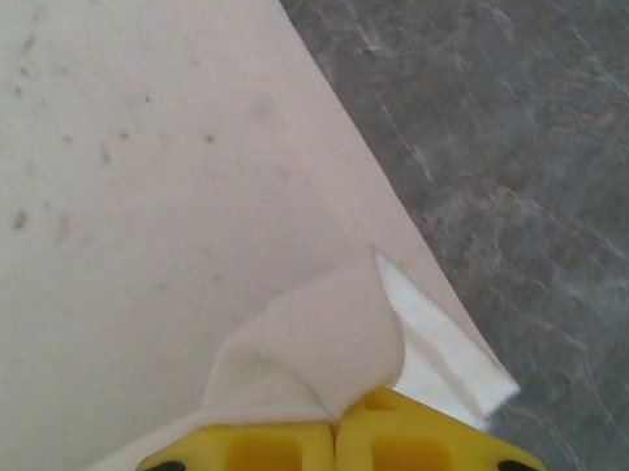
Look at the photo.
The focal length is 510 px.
Input: Check: pixel (587, 351) nearer than 40 centimeters to camera? Answer yes or no.
Output: Yes.
Input: How far off is pixel (52, 46) from whoever took this picture in centimetres? Tell me briefly.
Output: Pixel (52, 46) sits about 14.6 centimeters away.
Input: Is it the case that pixel (408, 470) is closer to the camera than pixel (156, 210)? Answer yes or no.
Output: Yes.
Input: dist pixel (52, 46) to pixel (587, 351) in centimetres? Tell me briefly.
Output: Around 19.7 centimeters.
Input: distance camera pixel (584, 299)
I need it in centimetres. Tell me briefly.
Output: Maybe 17.2 centimeters.
